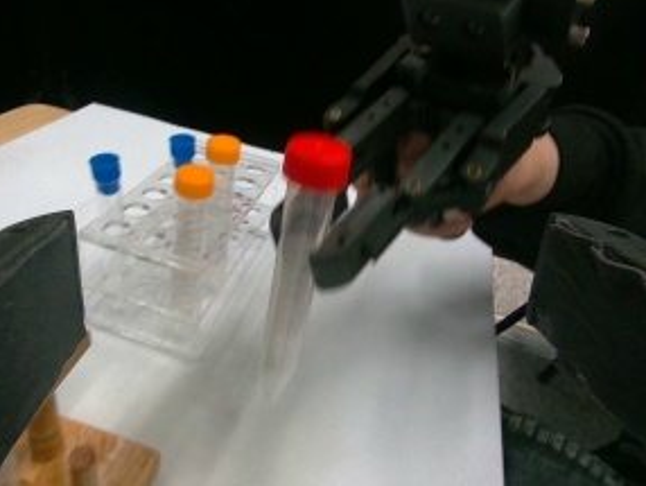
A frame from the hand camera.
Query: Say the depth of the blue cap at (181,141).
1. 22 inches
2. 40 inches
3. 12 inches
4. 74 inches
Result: 3
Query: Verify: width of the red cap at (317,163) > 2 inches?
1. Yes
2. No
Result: 2
